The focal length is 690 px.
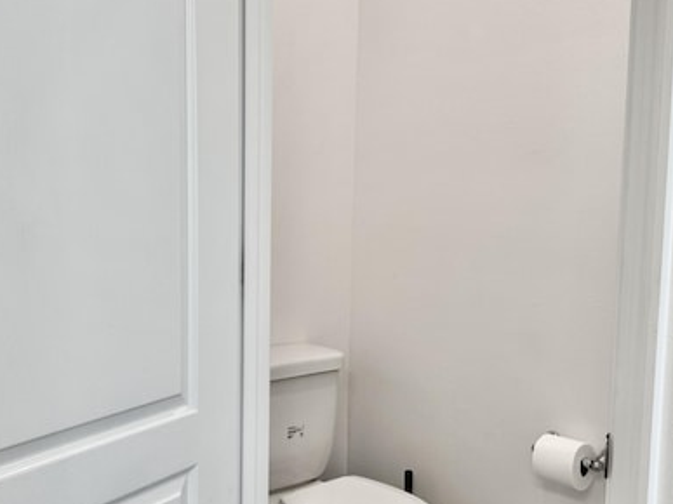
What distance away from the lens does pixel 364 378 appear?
7.90 feet

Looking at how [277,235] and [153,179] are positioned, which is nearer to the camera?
[153,179]

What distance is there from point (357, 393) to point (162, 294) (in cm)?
144

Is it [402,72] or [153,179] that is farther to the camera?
[402,72]

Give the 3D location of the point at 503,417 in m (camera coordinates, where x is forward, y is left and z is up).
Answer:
(2.00, -0.48, -0.48)

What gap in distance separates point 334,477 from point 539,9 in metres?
1.65

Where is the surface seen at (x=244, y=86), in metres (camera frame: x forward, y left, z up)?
(1.25, 0.17, 0.30)

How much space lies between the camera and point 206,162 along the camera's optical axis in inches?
46.3

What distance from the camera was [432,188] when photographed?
7.12ft

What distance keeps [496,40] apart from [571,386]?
3.24 feet

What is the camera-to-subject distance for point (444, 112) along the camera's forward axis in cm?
213

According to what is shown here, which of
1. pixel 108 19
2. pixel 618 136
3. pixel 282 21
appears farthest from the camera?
pixel 282 21

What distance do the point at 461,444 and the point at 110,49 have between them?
1594mm

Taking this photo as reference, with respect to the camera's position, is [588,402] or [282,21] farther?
[282,21]

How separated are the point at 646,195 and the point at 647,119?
10 centimetres

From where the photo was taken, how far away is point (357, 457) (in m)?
2.44

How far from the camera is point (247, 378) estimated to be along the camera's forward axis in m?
1.30

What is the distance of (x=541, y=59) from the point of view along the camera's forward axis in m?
1.90

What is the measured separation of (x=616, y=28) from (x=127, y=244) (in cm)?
136

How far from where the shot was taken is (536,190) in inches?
75.6

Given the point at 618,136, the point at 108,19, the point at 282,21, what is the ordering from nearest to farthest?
the point at 108,19
the point at 618,136
the point at 282,21

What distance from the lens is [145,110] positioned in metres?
1.06

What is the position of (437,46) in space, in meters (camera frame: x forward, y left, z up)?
(2.14, -0.31, 0.63)
